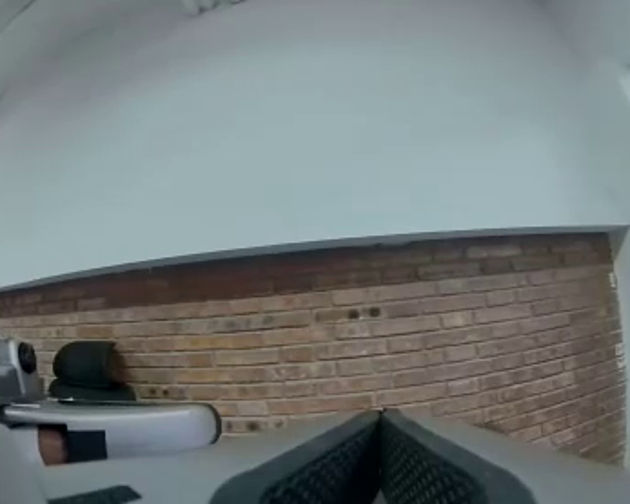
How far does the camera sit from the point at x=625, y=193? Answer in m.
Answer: 0.642 m
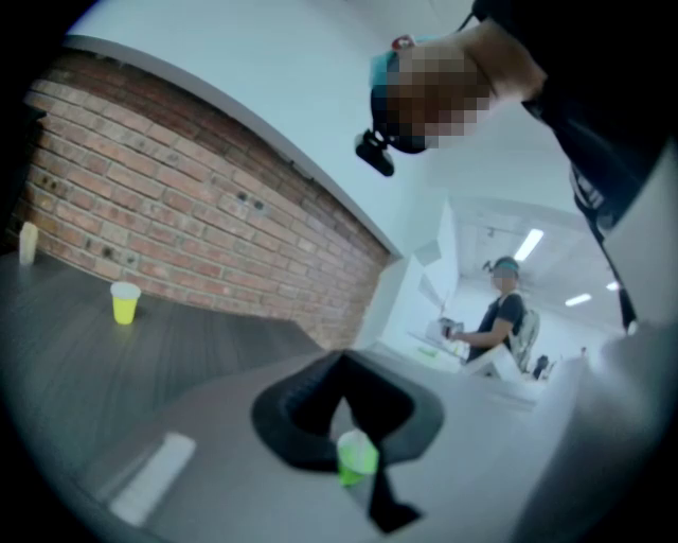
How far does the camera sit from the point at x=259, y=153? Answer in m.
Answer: 0.492 m
